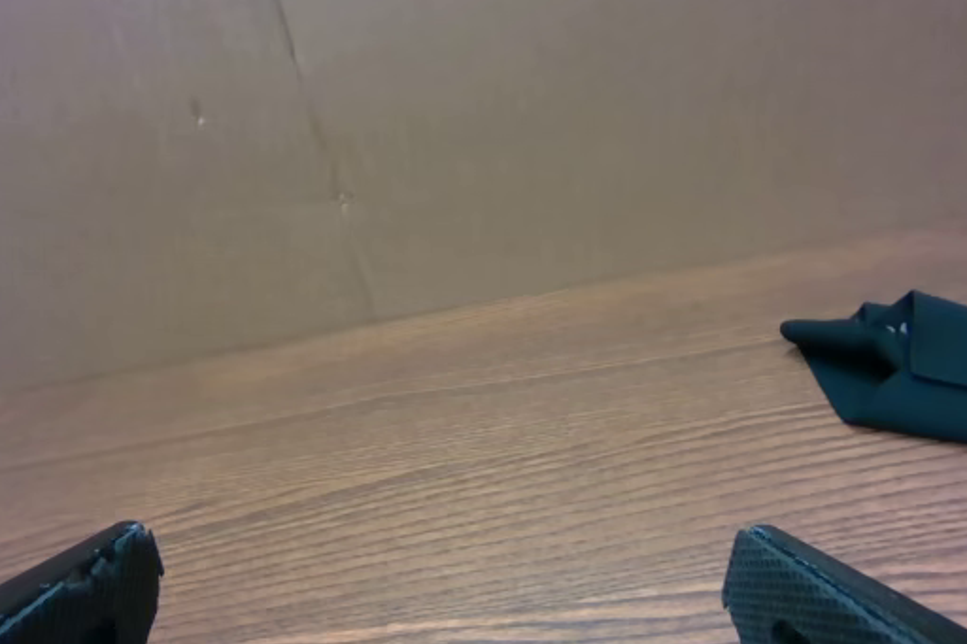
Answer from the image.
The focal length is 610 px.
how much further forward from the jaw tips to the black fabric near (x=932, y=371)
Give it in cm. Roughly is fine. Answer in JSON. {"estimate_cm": 23}
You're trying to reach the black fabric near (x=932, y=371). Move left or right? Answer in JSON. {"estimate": "right"}
